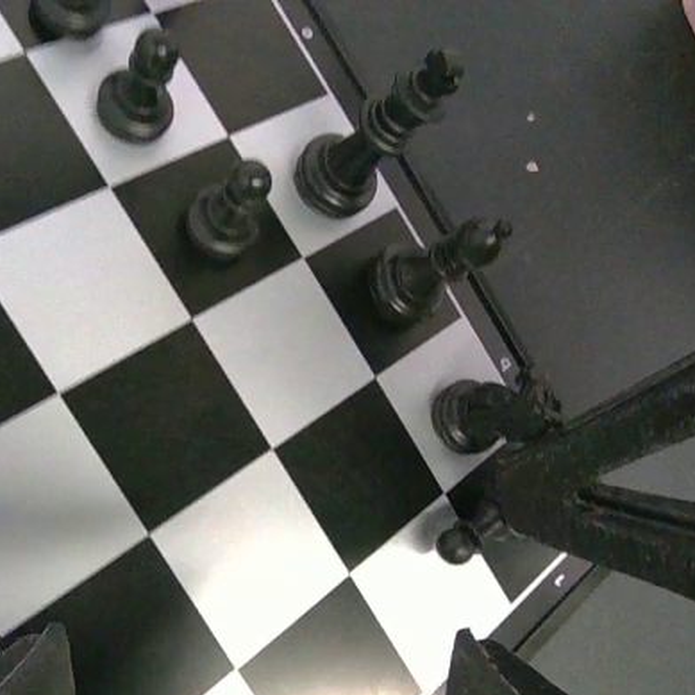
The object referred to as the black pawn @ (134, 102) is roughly 2.1 centimeters long.
